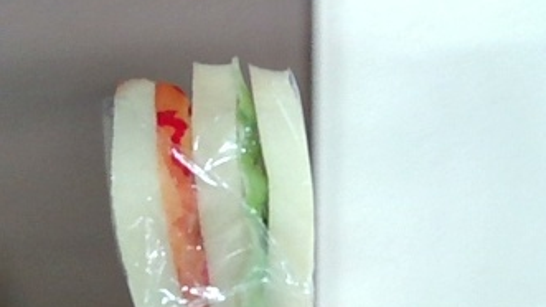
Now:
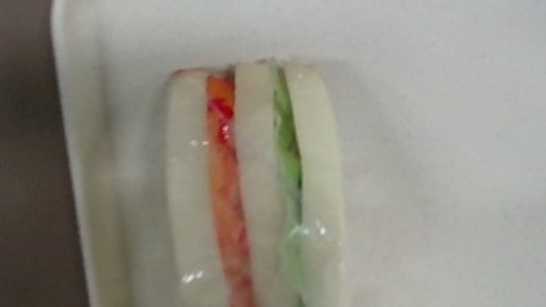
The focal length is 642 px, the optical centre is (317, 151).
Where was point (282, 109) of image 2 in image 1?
moved
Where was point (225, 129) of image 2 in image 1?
moved
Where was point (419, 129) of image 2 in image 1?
out of view
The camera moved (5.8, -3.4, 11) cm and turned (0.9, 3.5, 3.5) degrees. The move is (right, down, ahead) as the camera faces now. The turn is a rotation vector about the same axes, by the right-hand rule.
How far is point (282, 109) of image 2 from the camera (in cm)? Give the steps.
Match in image 1: it moved, so can't triangulate
Depth by eye ~ 17.1 cm
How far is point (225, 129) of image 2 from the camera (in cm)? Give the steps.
Match in image 1: it moved, so can't triangulate
Depth by eye ~ 16.6 cm
